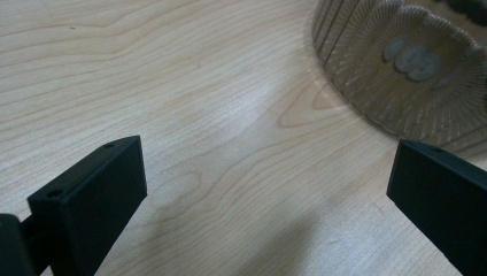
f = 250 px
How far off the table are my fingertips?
I'd estimate 0.6 inches.

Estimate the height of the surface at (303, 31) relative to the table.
Its height is 0.0 inches.

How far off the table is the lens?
The camera is at 4.5 inches.

